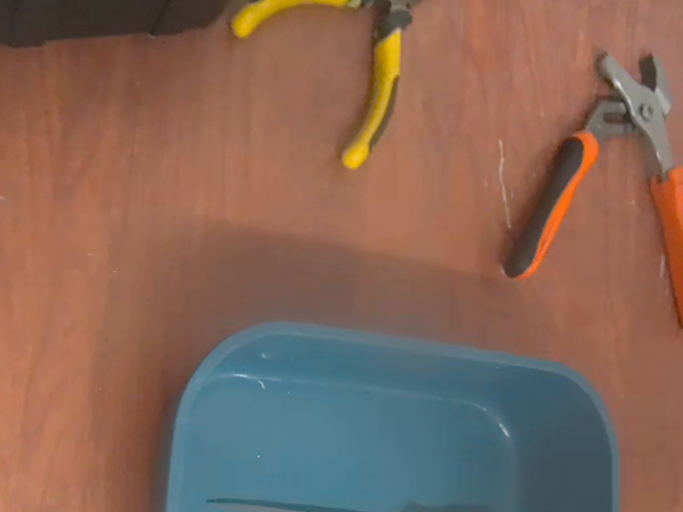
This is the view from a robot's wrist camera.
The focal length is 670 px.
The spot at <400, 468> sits 37.6 centimetres from the camera.
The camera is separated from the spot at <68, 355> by 30.2 centimetres.
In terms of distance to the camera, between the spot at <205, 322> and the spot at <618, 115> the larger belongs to the spot at <618, 115>.
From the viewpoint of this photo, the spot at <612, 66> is 51.7 centimetres away.
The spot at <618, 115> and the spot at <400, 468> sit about 28.5 centimetres from each other.
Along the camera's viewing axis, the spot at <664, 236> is 52.7 centimetres out.
